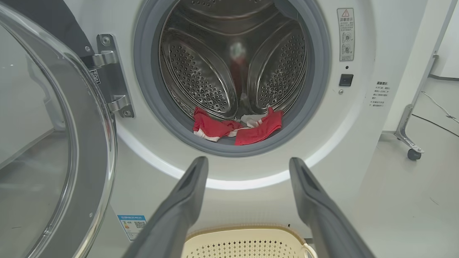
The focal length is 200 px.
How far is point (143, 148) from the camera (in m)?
0.409
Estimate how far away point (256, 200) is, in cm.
49.6
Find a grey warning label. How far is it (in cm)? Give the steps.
Pixel: (346, 34)
Endpoints: (345, 8), (348, 61)
Size in the image = √((348 - 345)² + (61 - 8)²) = 53 px
Actual size ≈ 7.7 cm
Depth = focal length × actual size / size in the image = 200 × 7.7 / 53 = 29.1 cm
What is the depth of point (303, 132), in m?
0.410
